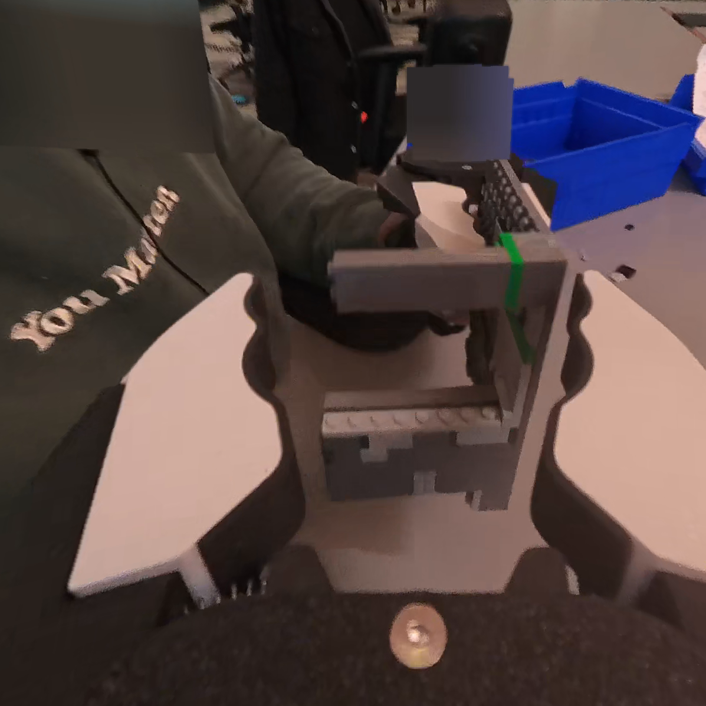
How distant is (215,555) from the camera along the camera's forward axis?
0.069m

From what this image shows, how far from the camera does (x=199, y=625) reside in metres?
0.057

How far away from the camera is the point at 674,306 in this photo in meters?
0.405

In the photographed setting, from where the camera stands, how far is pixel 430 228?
0.206 meters

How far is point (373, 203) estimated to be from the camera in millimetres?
380

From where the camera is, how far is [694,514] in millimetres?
62

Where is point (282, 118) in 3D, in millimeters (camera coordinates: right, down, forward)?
(-186, -660, 1289)

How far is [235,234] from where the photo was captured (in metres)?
0.347

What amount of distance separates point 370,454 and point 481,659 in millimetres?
127

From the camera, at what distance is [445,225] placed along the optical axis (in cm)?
20.3

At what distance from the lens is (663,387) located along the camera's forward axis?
0.262ft

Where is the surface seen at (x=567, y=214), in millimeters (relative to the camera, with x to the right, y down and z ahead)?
(247, -160, 499)

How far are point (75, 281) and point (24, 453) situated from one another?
76 mm

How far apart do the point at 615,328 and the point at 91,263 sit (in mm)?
235

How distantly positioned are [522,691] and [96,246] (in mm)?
255

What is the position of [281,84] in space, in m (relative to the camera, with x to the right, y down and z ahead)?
(-0.182, -0.729, 1.235)
